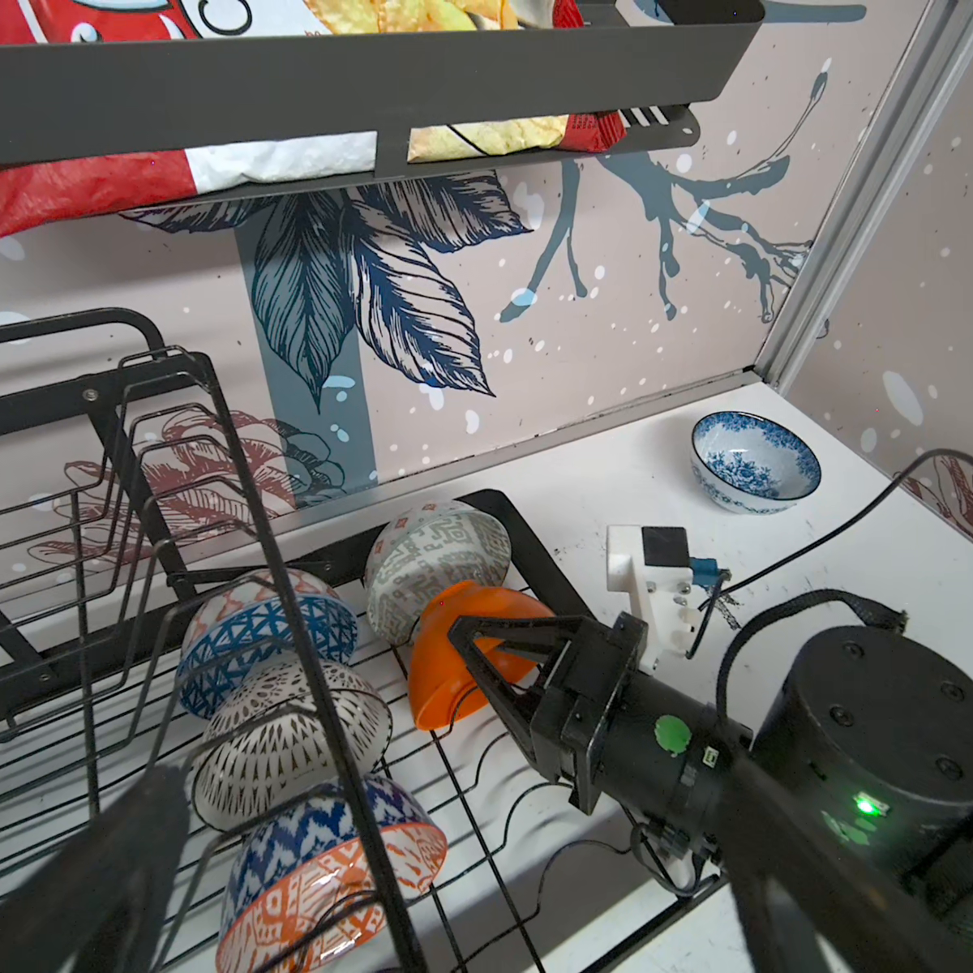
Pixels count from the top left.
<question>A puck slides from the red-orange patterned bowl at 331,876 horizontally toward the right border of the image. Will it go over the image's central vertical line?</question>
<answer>yes</answer>
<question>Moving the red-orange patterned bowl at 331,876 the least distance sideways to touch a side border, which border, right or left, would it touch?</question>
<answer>left</answer>
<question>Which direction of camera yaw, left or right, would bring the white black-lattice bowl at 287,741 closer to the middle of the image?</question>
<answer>left</answer>
